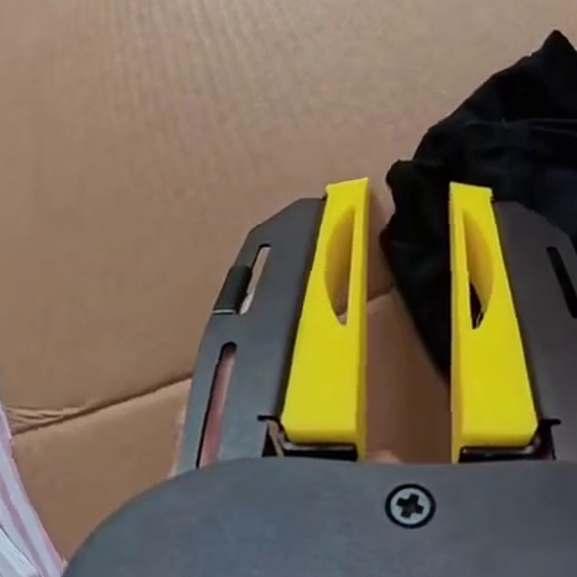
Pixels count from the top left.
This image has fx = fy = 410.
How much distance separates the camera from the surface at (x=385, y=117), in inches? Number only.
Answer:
9.6
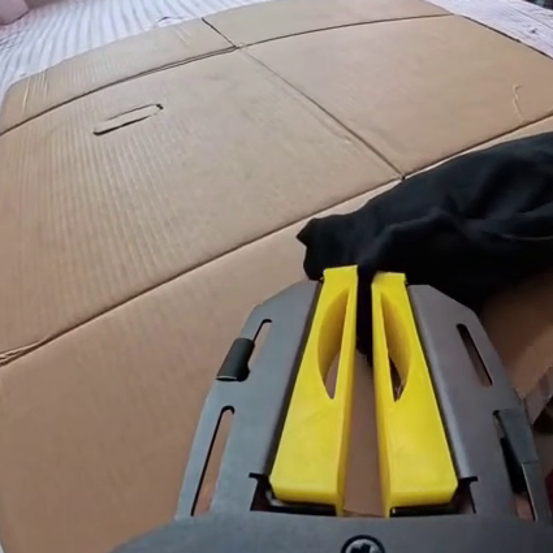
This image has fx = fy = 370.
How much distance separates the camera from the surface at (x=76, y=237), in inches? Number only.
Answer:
18.2
